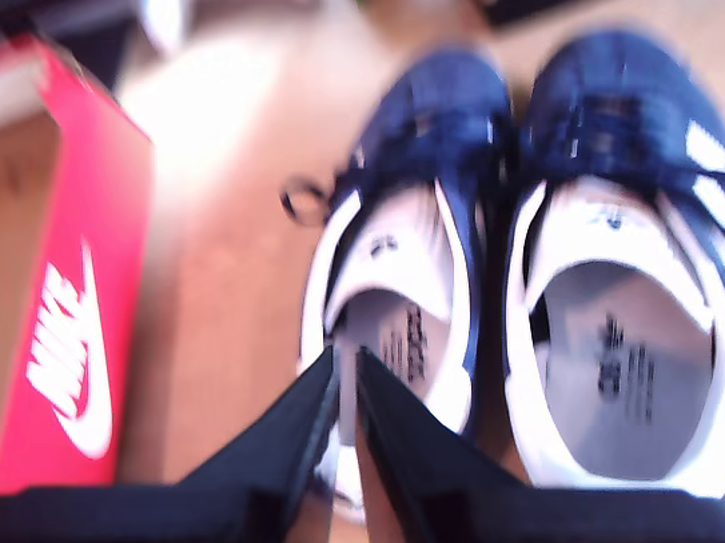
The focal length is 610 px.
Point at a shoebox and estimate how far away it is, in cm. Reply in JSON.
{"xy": [30, 170], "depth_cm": 49.7}
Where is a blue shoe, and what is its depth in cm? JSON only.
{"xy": [430, 239], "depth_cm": 25.6}
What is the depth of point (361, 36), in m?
0.455
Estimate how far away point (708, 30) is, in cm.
35.3
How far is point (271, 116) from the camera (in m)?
0.444
